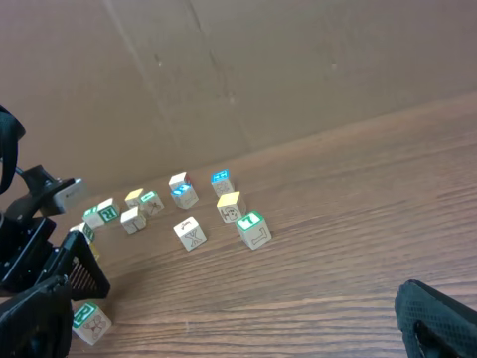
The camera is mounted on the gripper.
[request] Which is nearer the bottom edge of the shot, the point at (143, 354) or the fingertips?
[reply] The point at (143, 354)
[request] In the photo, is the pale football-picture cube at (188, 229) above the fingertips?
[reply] Yes
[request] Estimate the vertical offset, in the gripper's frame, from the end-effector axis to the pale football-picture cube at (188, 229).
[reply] Down: 171mm
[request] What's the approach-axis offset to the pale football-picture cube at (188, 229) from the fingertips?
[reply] 293mm
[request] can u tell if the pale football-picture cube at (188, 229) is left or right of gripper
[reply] Left
